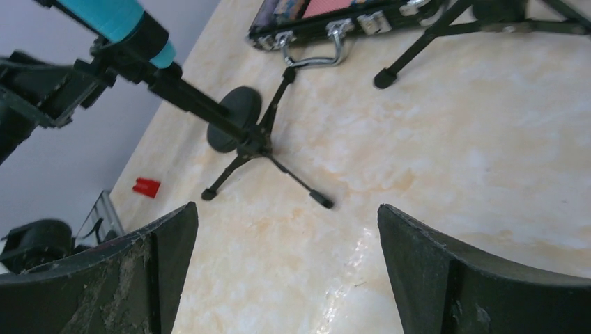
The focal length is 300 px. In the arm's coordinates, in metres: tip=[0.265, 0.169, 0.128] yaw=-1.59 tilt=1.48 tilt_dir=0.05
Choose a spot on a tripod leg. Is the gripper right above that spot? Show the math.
Tripod leg: at (210, 193)
Going straight down, the gripper lands at: (388, 263)
Error right in the picture ≈ -0.227 m
Error up in the picture ≈ 0.134 m
Picture right, in the arm's axes = (cos(yaw), sin(yaw)) = (cos(-1.59), sin(-1.59)) = (-0.019, -1.000)
Picture up, in the arm's axes = (-sin(yaw), cos(yaw)) = (1.000, -0.019)
Move = error right · picture right + error up · picture up = -0.227 · (-0.019, -1.000) + 0.134 · (1.000, -0.019) = (0.138, 0.224) m
Target = tip + move = (0.265, 0.169) + (0.138, 0.224) = (0.403, 0.393) m
Distance to move = √(0.138² + 0.224²) = 0.263 m
Lined up (within 0.02 m)? 0.263 ≥ 0.02, so no
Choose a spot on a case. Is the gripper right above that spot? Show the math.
Case: at (292, 22)
Going straight down, the gripper lands at: (388, 263)
Error right in the picture ≈ -0.049 m
Error up in the picture ≈ 0.300 m
Picture right, in the arm's axes = (cos(yaw), sin(yaw)) = (cos(-1.59), sin(-1.59)) = (-0.019, -1.000)
Picture up, in the arm's axes = (-sin(yaw), cos(yaw)) = (1.000, -0.019)
Move = error right · picture right + error up · picture up = -0.049 · (-0.019, -1.000) + 0.300 · (1.000, -0.019) = (0.301, 0.043) m
Target = tip + move = (0.265, 0.169) + (0.301, 0.043) = (0.566, 0.212) m
Distance to move = √(0.301² + 0.043²) = 0.304 m
Lined up (within 0.02 m)? 0.304 ≥ 0.02, so no
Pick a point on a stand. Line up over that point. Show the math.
Stand: at (499, 14)
Going straight down, the gripper lands at: (388, 263)
Error right in the picture ≈ 0.125 m
Error up in the picture ≈ 0.123 m
Picture right, in the arm's axes = (cos(yaw), sin(yaw)) = (cos(-1.59), sin(-1.59)) = (-0.019, -1.000)
Picture up, in the arm's axes = (-sin(yaw), cos(yaw)) = (1.000, -0.019)
Move = error right · picture right + error up · picture up = 0.125 · (-0.019, -1.000) + 0.123 · (1.000, -0.019) = (0.121, -0.127) m
Target = tip + move = (0.265, 0.169) + (0.121, -0.127) = (0.386, 0.042) m
Distance to move = √(0.121² + (-0.127)²) = 0.175 m
Lined up before moving (within 0.02 m)? 0.175 ≥ 0.02, so no
